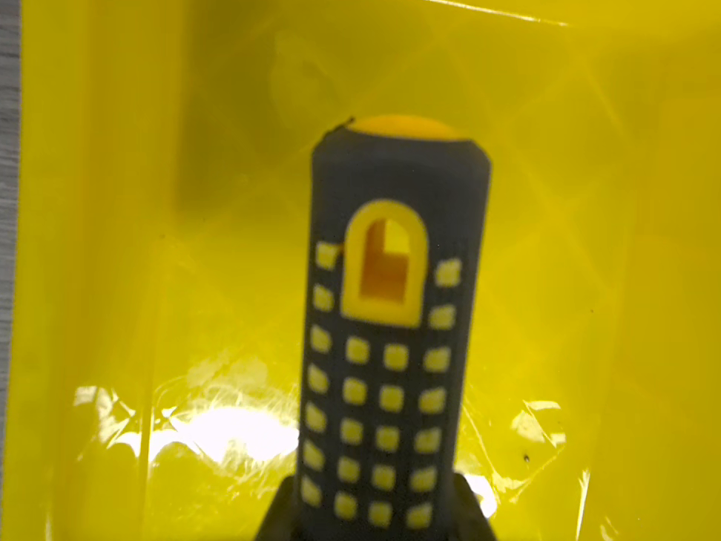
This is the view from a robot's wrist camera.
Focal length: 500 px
Q: distance between point (91, 131) and point (563, 404)? Give it in meters.
about 0.172 metres
Where along the depth axis is point (371, 61), counting from the camera? Give it in meters.
about 0.153 metres
I wonder if point (499, 310) is further away from the camera than point (91, 131).
yes
Find out if point (426, 329) is farther than 0.13 metres from the camera
no
Based on this photo, what's the distance between point (466, 257) and point (426, 329)? Give it in meters.
about 0.010 metres
In this picture, how far from the camera is point (466, 257)? Give it in meters.
about 0.062 metres
Point (499, 310) is how far from point (503, 279)? Give it in meters.
about 0.010 metres
Compute the depth of point (563, 404) in camera coordinates. Give it in meters.
about 0.187 metres
